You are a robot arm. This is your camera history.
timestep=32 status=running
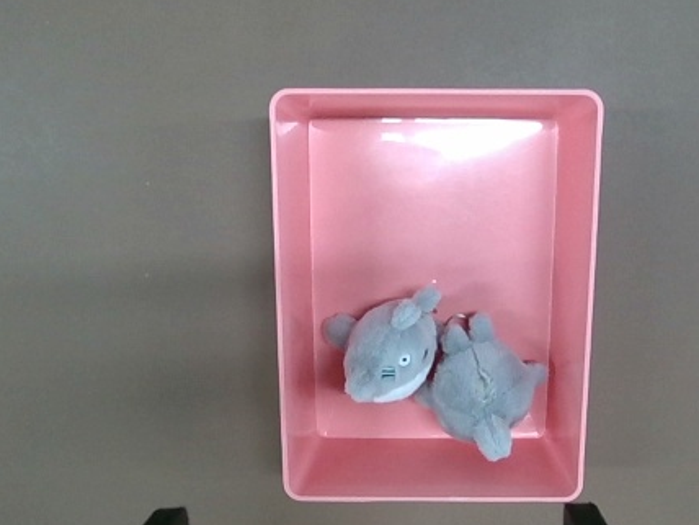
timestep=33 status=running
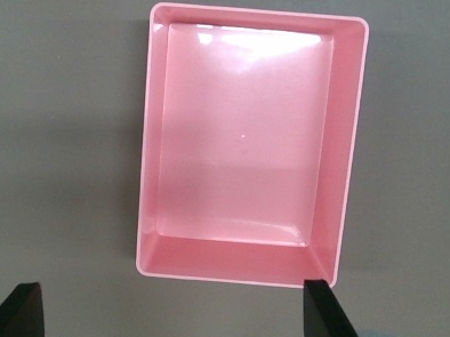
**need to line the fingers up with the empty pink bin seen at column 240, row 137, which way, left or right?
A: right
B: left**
A

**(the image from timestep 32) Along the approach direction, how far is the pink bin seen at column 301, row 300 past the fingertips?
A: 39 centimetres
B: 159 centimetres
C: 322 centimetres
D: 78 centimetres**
A

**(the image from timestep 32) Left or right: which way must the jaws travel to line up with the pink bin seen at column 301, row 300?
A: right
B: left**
B

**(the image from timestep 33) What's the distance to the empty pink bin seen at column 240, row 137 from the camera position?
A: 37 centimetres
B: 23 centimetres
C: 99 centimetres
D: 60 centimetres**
D

